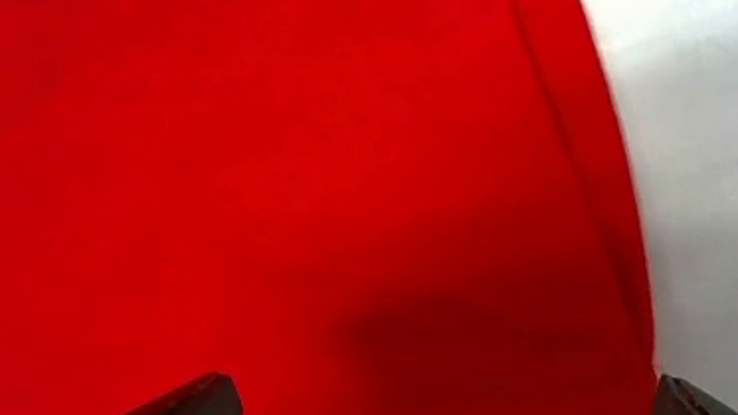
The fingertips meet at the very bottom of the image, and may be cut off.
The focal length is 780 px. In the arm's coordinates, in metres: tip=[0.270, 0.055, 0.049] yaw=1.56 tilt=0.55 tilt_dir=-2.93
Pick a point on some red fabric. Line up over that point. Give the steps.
Red fabric: at (236, 99)
Where the gripper would land: (473, 322)
Gap right in the picture ≈ -0.054 m
Gap up in the picture ≈ 0.051 m
Picture right, in the arm's axes = (cos(yaw), sin(yaw)) = (cos(1.56), sin(1.56)) = (0.011, 1.000)
Picture up, in the arm's axes = (-sin(yaw), cos(yaw)) = (-1.000, 0.011)
Move = gap right × picture right + gap up × picture up = -0.054 × (0.011, 1.000) + 0.051 × (-1.000, 0.011) = (-0.052, -0.053) m
Target = tip + move = (0.270, 0.055) + (-0.052, -0.053) = (0.218, 0.002) m
Distance to move = √((-0.052)² + (-0.053)²) = 0.074 m
Lined up before the move (within 0.02 m)? 0.074 ≥ 0.02, so no
